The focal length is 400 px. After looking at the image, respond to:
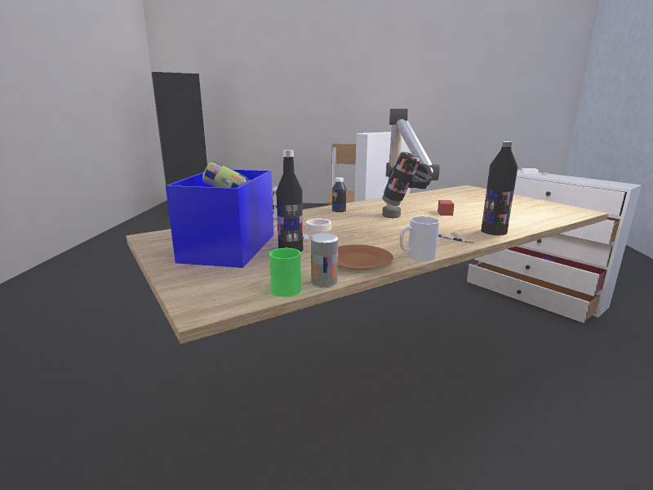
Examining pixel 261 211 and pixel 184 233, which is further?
pixel 261 211

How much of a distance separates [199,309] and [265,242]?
17.69 inches

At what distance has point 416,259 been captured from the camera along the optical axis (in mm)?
1165

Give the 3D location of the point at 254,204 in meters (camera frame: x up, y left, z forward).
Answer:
(0.117, 0.209, 1.166)

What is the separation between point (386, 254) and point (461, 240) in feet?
1.016

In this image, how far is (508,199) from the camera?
53.29 inches

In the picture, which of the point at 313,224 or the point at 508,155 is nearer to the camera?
the point at 508,155

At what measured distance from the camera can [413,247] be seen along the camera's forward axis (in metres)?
1.163

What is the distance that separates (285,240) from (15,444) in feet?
4.111

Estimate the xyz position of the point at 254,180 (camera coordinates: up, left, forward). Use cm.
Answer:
(18.3, 20.7, 115.4)

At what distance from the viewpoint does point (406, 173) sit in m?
1.157

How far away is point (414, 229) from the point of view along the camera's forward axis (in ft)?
3.763

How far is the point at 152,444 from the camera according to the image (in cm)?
144.4

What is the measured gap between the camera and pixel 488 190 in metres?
1.377

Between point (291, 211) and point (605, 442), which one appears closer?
point (291, 211)

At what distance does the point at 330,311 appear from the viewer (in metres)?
2.377

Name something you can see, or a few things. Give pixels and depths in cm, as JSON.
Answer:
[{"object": "bottle", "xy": [339, 196], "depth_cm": 165.6}, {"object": "can", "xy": [324, 260], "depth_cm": 96.2}, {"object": "mug", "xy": [285, 272], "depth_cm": 92.0}, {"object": "jar", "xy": [401, 178], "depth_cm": 116.5}]

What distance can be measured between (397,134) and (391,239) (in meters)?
0.397
